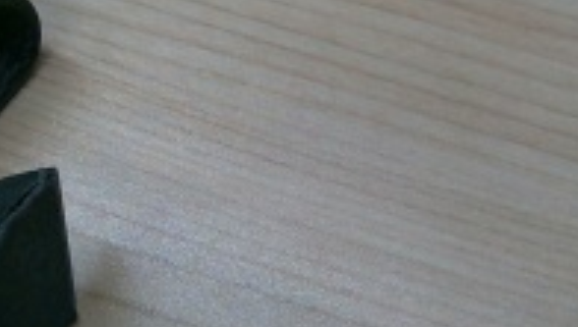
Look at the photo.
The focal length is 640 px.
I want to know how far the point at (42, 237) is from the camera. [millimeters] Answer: ~77 mm.
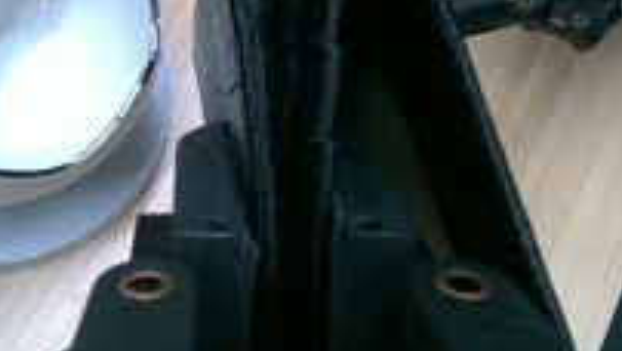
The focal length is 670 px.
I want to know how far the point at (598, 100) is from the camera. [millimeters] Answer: ~371 mm.
